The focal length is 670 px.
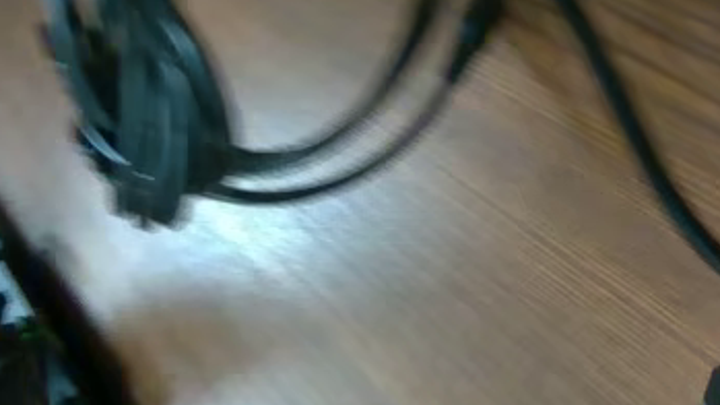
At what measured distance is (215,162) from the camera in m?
0.22

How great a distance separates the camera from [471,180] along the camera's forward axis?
0.957 ft

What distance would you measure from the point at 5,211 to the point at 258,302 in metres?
0.34

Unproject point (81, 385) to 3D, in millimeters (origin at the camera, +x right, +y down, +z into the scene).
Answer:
(-186, 121, 463)

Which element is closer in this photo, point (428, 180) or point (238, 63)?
point (428, 180)

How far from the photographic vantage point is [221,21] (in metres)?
0.41

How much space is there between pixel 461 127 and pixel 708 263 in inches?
4.50

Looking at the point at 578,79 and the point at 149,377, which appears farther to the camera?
the point at 149,377

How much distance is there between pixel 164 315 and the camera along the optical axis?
1.442 feet

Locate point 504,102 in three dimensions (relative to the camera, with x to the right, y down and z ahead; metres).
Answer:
(0.062, -0.043, 0.282)

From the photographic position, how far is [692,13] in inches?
9.16

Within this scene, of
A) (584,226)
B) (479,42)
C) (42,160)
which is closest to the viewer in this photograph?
(584,226)

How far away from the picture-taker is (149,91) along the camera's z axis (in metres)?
0.21

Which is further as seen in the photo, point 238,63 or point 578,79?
point 238,63

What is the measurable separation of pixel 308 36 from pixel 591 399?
0.23 m

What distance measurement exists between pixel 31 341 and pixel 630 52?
0.44m

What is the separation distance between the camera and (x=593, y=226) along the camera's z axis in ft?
0.84

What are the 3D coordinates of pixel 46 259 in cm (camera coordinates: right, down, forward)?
(-25.0, 4.4, 54.5)

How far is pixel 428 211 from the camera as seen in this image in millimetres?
306

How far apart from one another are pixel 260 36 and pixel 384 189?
0.421ft

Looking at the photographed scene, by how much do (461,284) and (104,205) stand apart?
0.30m

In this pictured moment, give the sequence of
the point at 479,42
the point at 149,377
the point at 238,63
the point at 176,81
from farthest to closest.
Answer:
the point at 149,377 → the point at 238,63 → the point at 479,42 → the point at 176,81

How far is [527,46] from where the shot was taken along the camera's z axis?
275 mm
